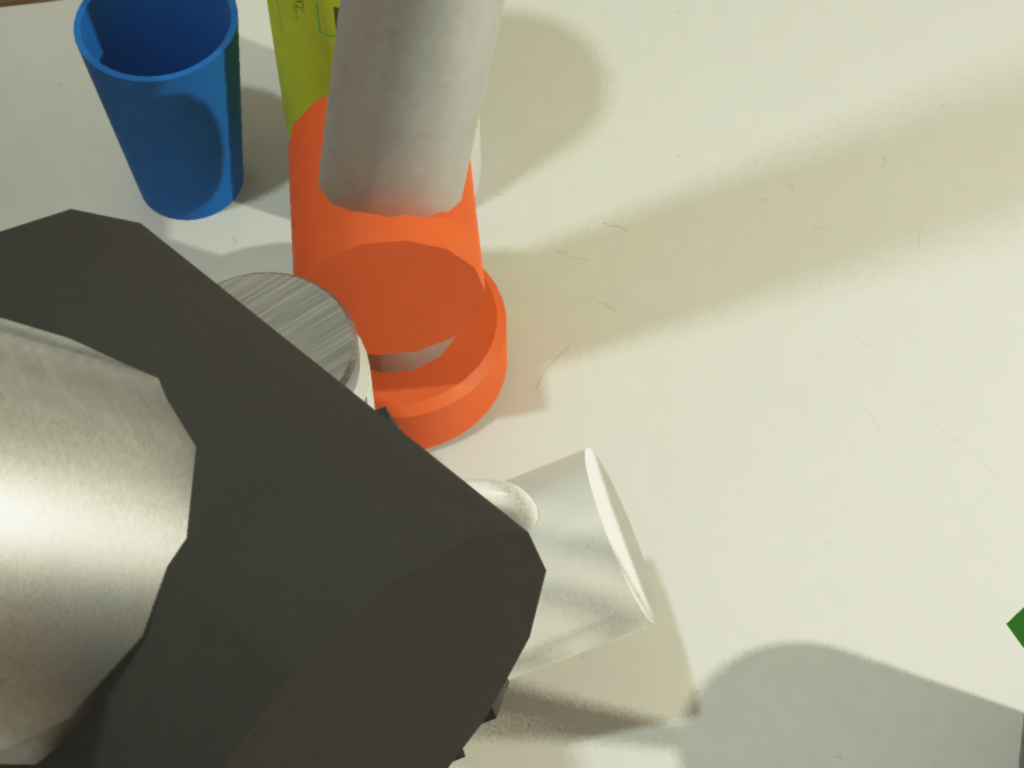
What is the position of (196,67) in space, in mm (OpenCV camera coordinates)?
(-132, -132, 800)

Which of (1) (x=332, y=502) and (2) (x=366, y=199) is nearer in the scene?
(1) (x=332, y=502)

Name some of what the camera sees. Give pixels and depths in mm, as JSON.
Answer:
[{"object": "cup", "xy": [173, 111], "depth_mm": 816}]

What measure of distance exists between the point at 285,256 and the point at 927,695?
1.134 feet

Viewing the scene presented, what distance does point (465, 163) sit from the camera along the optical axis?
0.71 metres

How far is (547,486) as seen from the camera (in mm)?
673

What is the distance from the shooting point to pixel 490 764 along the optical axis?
73.7 centimetres

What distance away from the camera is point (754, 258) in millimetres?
874

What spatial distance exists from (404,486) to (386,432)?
26 mm

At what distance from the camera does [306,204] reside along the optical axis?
0.73 metres

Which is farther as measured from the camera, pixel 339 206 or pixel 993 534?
pixel 993 534

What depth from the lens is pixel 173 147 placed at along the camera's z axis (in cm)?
83.8

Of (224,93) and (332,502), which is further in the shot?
(224,93)

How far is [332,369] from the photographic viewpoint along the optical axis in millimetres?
677

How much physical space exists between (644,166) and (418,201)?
0.22 metres

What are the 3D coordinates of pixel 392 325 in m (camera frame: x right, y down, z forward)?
(-0.047, -0.023, 0.750)

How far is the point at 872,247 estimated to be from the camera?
87.7 centimetres

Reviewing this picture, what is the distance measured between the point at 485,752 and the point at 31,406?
44.0cm
